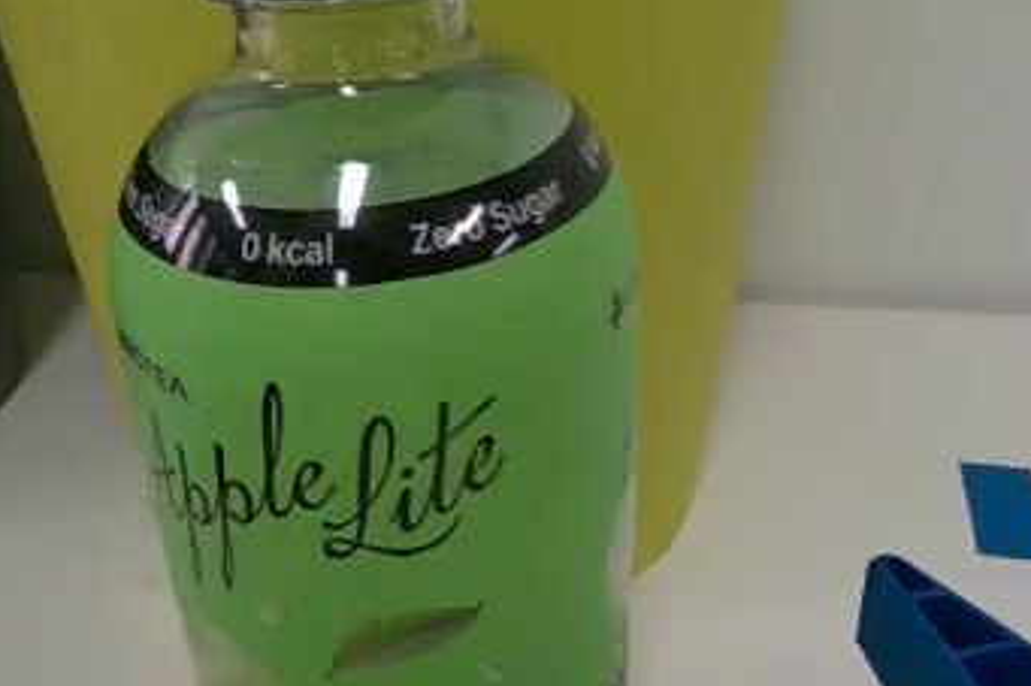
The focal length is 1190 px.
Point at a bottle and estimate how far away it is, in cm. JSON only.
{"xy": [376, 333], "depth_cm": 11.4}
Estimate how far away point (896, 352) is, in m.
0.38
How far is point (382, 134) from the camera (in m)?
0.12
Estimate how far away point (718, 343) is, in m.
0.29
